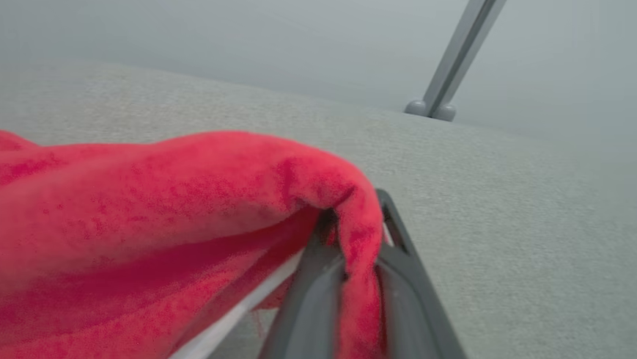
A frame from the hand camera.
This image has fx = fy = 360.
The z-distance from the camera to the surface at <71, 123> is 0.24 meters.
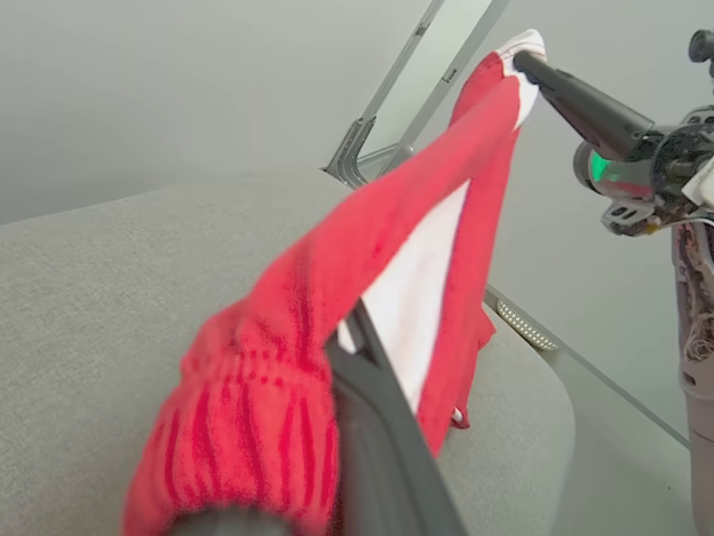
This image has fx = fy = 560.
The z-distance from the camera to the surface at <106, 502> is 0.30 meters.
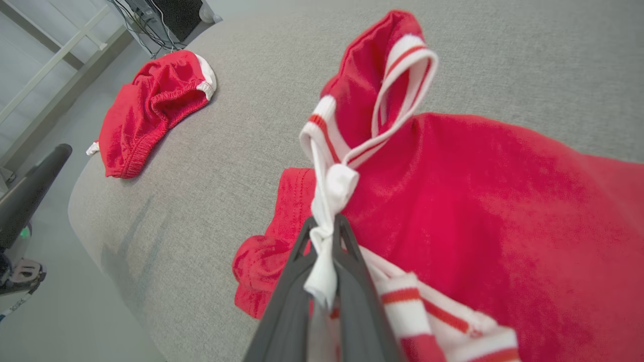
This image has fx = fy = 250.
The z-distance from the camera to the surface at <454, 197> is 0.14 meters.
